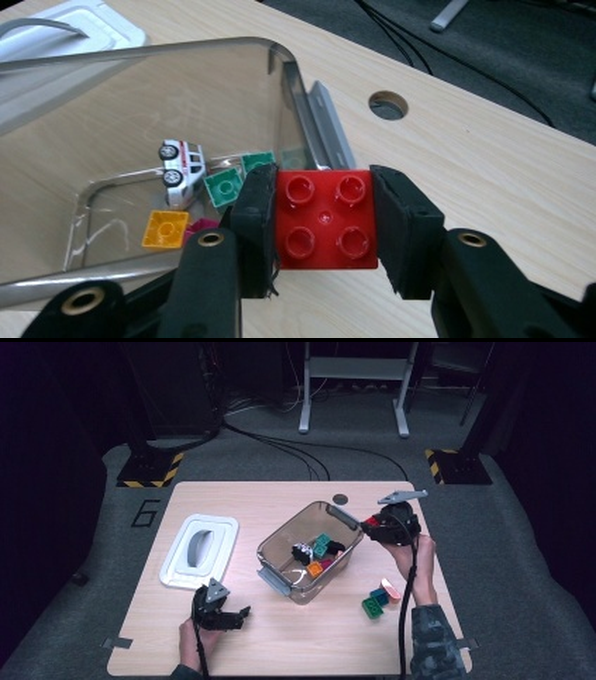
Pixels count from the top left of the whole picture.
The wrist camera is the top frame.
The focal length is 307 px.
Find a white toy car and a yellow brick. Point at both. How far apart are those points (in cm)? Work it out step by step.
White toy car: at (181, 163), depth ≈ 27.3 cm
Yellow brick: at (163, 230), depth ≈ 26.2 cm
Difference in the image plane ≈ 5.9 cm
Depth difference = 27.3 − 26.2 = 1.1 cm
Distance = √(difference in the image plane² + depth difference²) = √(5.9² + 1.1²) = 6.0 cm
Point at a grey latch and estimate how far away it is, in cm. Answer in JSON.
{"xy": [331, 130], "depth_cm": 21.5}
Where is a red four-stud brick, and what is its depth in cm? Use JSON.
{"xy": [325, 218], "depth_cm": 9.6}
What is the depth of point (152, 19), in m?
0.452
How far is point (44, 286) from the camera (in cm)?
13.4
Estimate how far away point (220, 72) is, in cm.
24.8
